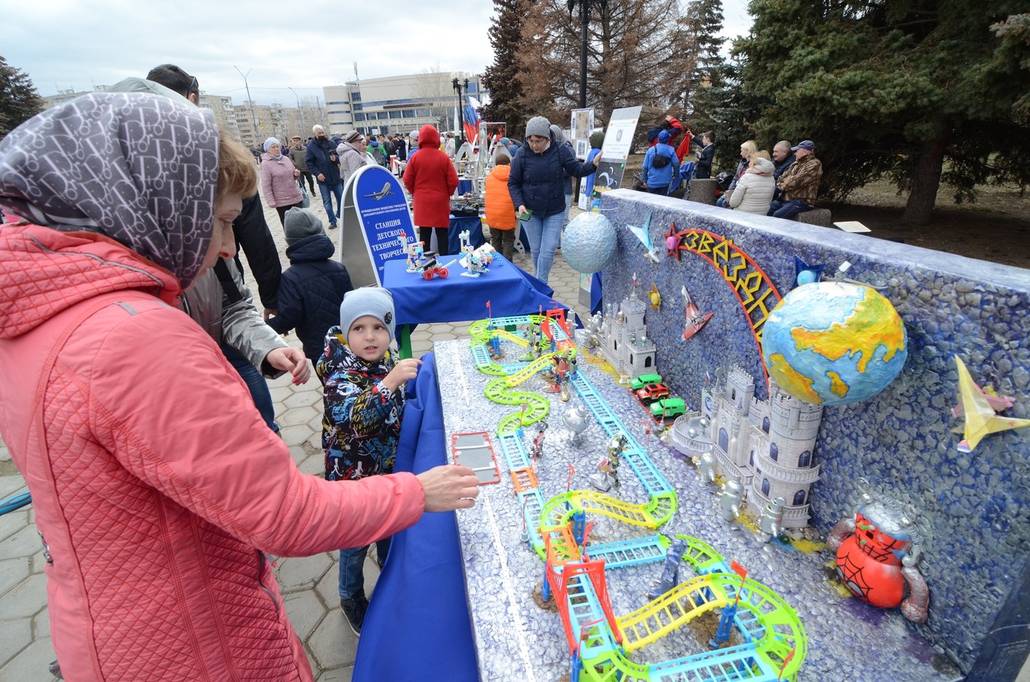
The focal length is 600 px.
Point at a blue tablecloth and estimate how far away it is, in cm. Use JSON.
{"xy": [463, 292], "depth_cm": 310.8}
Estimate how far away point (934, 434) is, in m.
1.13
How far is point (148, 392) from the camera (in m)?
0.79
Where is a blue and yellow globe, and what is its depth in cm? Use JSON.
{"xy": [834, 343], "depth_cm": 109.2}
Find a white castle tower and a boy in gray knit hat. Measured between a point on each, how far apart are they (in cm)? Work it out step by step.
White castle tower: pixel (757, 442), depth ≈ 146.5 cm
Boy in gray knit hat: pixel (362, 413), depth ≈ 169.1 cm
Offset across the image ≈ 102.9 cm
Depth offset = 169.1 - 146.5 = 22.6 cm
Distance = sqrt(offset across the image^2 + depth offset^2) = sqrt(102.9^2 + 22.6^2) = 105.4 cm
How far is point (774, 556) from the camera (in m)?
1.37
